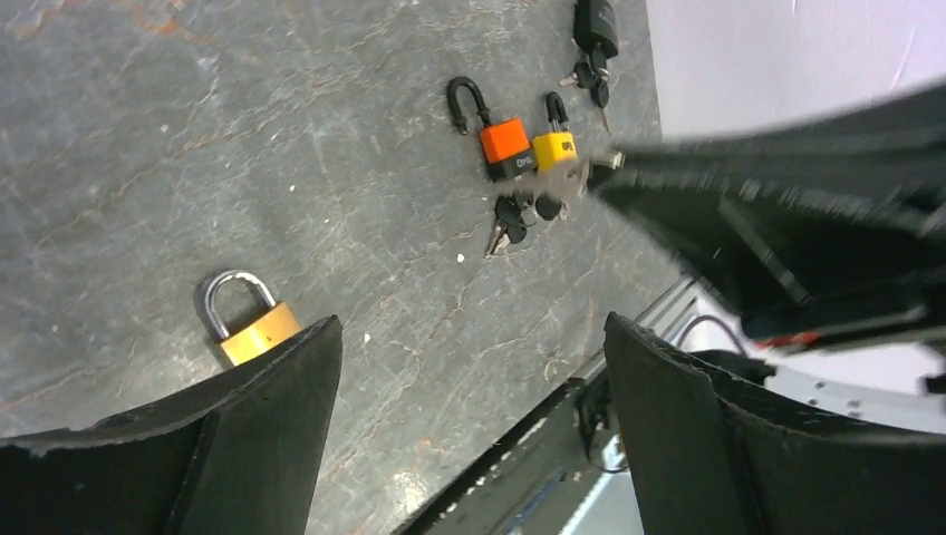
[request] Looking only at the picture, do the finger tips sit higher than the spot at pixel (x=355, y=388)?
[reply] yes
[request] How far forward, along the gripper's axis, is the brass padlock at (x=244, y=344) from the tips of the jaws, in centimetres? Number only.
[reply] 3.5
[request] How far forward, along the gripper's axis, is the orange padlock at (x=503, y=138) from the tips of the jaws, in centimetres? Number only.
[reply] 23.3
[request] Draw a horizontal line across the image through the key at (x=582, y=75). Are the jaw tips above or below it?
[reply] below
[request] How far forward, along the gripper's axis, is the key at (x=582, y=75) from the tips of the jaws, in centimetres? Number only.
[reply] 39.2
